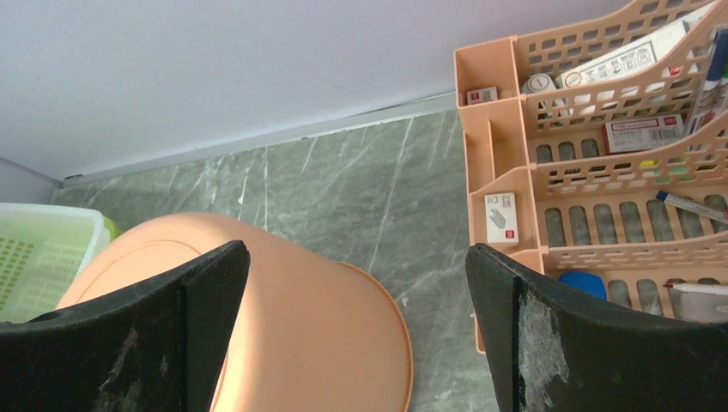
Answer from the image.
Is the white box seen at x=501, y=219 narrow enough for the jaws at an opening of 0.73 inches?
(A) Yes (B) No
B
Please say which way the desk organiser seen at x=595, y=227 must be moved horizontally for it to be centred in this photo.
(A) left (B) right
A
